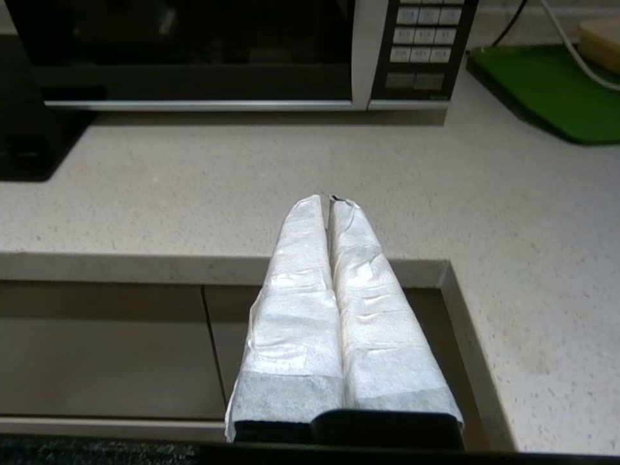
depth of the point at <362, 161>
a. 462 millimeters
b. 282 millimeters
a.
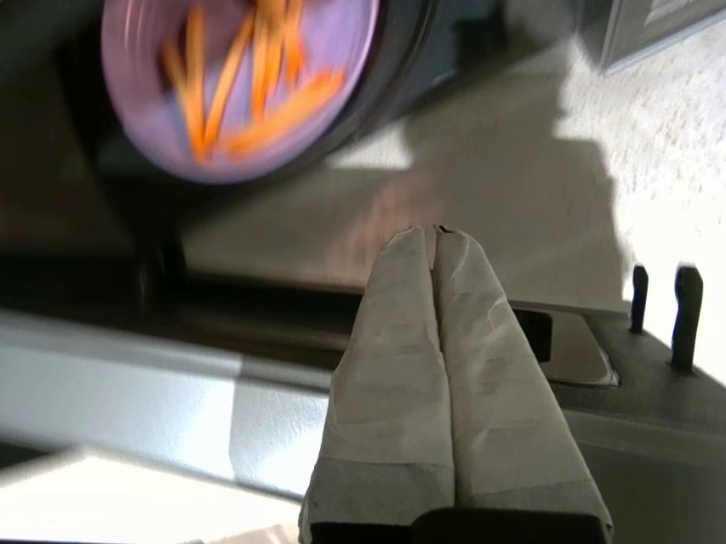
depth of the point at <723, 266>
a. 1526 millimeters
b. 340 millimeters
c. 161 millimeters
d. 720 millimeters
b.
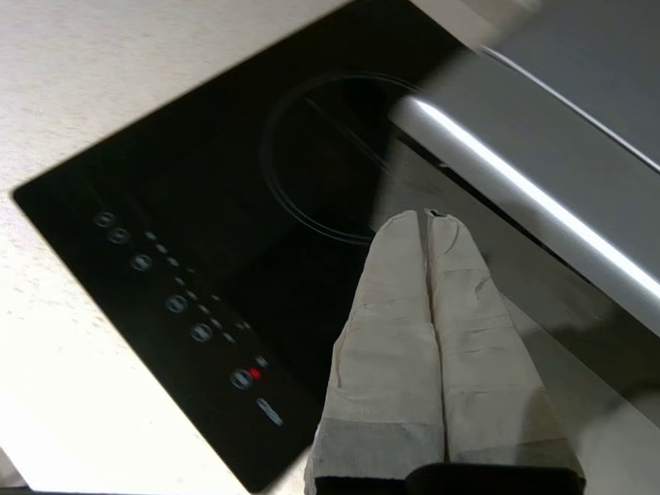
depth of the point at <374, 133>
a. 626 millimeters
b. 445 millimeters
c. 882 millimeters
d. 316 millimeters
b.
